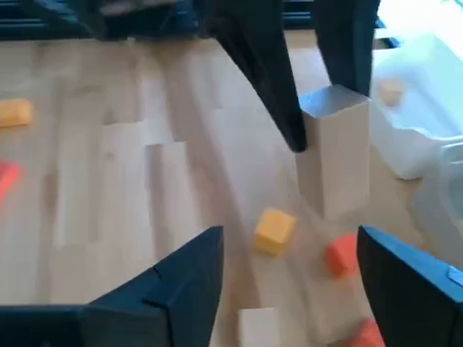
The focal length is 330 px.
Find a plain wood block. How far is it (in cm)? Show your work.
Pixel: (258, 319)
Opposite edges: (240, 328), (278, 328)
Span in pixels = 278 − 240 = 38 px
Physical span ≈ 3.2 cm
Distance from the camera = focal length × physical span / span in pixels = 330 × 3.2 / 38 = 27.8 cm
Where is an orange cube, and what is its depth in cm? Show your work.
Pixel: (341, 257)
Opposite edges: (340, 238), (341, 277)
Span in pixels = √((341 − 340)² + (277 − 238)²) = 39 px
Physical span ≈ 3.5 cm
Distance from the camera = focal length × physical span / span in pixels = 330 × 3.5 / 39 = 29.6 cm
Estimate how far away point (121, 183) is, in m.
0.35
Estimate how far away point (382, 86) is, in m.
0.45
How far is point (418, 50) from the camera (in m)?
0.47
